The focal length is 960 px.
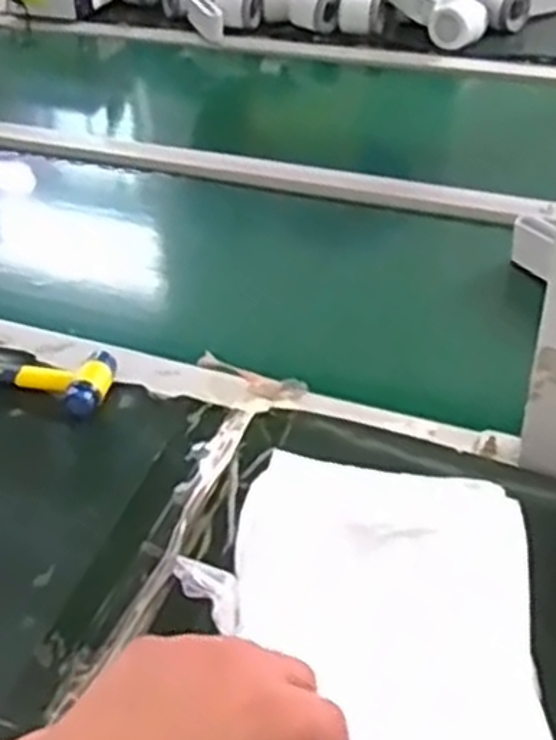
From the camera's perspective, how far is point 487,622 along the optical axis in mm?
500

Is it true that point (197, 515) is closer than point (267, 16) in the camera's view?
Yes

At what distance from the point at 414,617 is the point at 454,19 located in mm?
924

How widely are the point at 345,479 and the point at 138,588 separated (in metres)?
0.140

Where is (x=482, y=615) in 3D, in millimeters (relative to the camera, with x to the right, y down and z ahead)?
(102, 123, 502)

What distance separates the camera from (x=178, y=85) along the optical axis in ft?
6.104

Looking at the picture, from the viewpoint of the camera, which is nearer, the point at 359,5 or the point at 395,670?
the point at 395,670

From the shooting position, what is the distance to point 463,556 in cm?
52.1

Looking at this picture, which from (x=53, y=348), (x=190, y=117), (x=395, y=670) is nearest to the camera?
(x=395, y=670)

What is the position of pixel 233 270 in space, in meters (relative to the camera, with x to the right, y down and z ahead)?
(-0.122, -0.268, 2.571)

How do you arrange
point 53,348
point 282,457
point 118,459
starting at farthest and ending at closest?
point 53,348 > point 118,459 > point 282,457

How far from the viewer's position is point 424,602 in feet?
1.663

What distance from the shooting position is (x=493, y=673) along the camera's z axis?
485 mm

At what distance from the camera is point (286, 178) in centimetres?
99.9

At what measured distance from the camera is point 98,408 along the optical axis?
687 mm

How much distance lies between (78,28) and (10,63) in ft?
0.573

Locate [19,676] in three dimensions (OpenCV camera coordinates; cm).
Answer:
(-14.4, 17.0, 53.6)

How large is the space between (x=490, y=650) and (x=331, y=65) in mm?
983

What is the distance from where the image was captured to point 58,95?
5.029 ft

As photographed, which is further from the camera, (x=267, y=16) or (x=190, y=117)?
(x=190, y=117)

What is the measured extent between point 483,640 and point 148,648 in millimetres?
196

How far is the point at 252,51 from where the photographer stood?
130.8cm

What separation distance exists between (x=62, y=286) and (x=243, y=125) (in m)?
0.731
